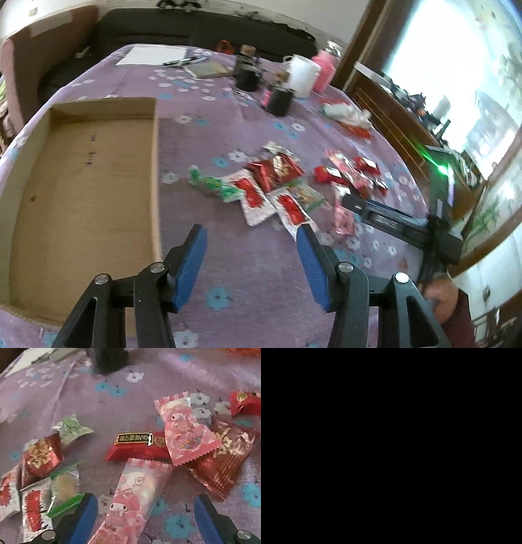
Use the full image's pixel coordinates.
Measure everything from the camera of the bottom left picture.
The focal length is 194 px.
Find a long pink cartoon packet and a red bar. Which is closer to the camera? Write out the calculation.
Long pink cartoon packet: pixel (127, 513), depth ~ 13.1 cm
Red bar: pixel (140, 446), depth ~ 16.8 cm
Comparison: 13.1 < 16.8
Closer to the camera: long pink cartoon packet
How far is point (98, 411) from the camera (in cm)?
23.7
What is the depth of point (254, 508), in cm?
12.5
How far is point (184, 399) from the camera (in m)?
0.20
